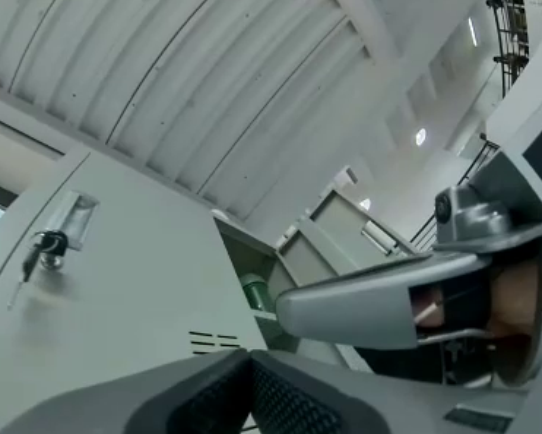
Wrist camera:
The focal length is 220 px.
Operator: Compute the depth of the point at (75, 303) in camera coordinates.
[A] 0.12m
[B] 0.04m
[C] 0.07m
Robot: [A] 0.12m
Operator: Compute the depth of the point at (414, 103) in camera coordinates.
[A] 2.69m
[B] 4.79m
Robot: [B] 4.79m
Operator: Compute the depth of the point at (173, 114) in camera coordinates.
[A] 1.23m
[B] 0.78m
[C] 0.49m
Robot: [A] 1.23m
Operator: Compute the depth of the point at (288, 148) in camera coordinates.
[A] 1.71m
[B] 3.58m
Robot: [A] 1.71m
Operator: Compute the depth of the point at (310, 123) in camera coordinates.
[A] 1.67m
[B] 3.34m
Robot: [A] 1.67m
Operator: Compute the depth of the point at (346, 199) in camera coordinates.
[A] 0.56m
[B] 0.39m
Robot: [A] 0.56m
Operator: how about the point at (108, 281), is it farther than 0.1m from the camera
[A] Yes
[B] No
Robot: [A] Yes
